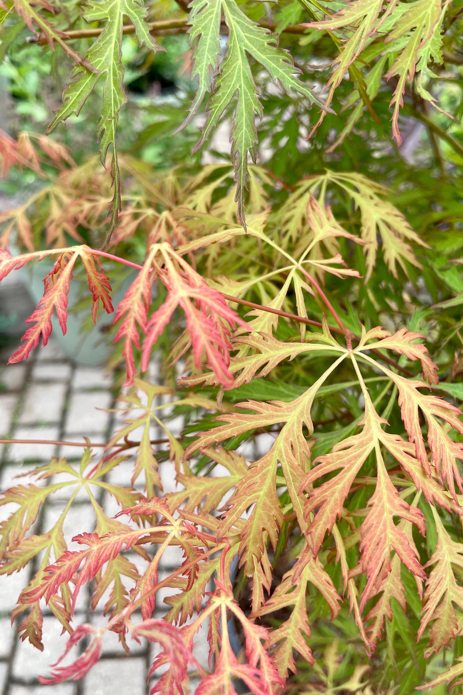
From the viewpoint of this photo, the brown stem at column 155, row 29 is 40.2 centimeters away.
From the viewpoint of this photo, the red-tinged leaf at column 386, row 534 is 30.0 centimeters away.
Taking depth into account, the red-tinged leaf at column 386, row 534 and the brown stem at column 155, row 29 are 26.8 centimeters apart.
